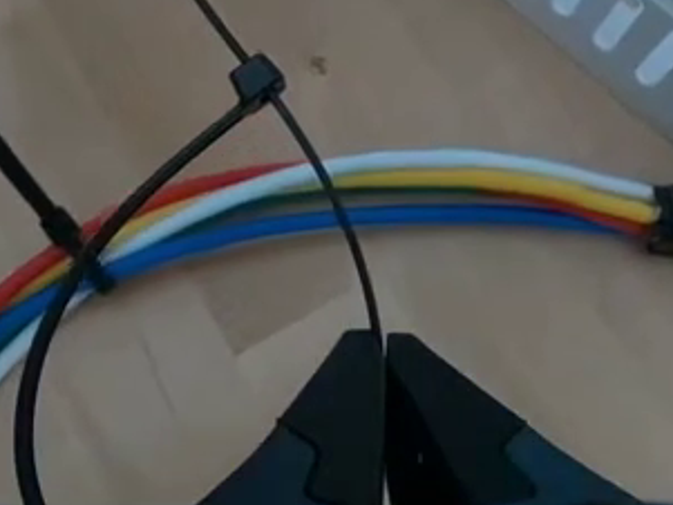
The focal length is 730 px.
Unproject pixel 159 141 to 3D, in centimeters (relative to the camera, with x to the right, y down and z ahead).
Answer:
(-4.9, -3.1, 20.0)

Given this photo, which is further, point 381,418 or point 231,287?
point 231,287

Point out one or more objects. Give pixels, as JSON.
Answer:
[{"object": "cables", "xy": [251, 235]}]

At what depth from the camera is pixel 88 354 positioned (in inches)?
7.32

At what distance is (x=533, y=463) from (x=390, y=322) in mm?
124

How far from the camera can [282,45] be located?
0.680 feet

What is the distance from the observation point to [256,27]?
0.208 metres

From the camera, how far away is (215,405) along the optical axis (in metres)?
0.185

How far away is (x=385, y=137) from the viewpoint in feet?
0.663

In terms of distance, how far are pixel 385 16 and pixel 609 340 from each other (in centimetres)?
10.8

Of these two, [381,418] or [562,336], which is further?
[562,336]

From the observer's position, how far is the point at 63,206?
0.194m

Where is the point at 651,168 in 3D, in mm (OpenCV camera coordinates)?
(86, -23, 204)

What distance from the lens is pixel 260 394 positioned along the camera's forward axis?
18.6 cm

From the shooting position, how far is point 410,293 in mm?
193

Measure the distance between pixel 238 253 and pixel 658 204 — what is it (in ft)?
0.355

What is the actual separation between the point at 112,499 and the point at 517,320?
0.367 feet
